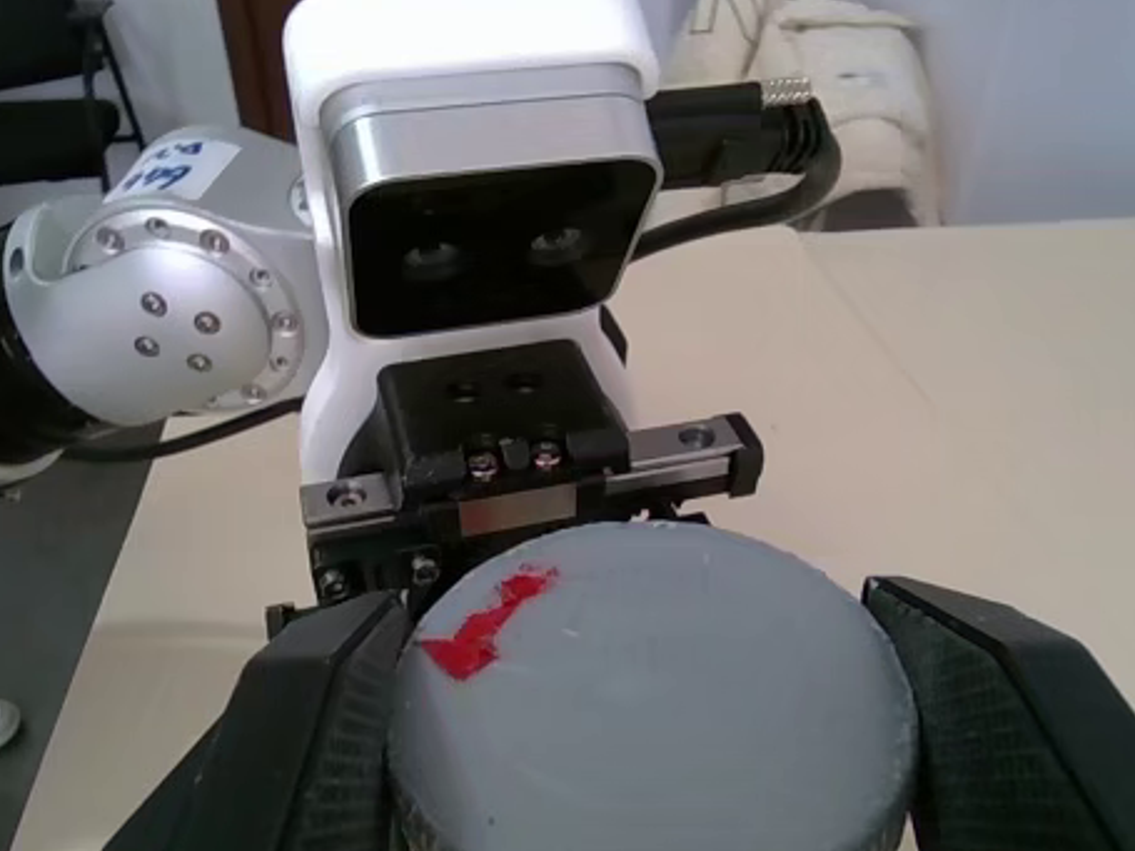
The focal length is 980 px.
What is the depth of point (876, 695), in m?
0.087
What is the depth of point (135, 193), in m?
0.214
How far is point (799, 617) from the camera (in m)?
0.095
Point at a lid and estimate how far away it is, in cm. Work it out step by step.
Location: (644, 727)
Edge pixels: (392, 751), (914, 751)
Apparent size = 914 - 392 = 522 px
Real size ≈ 4.5 cm
Depth = focal length · real size / apparent size = 980 · 4.5 / 522 = 8.4 cm
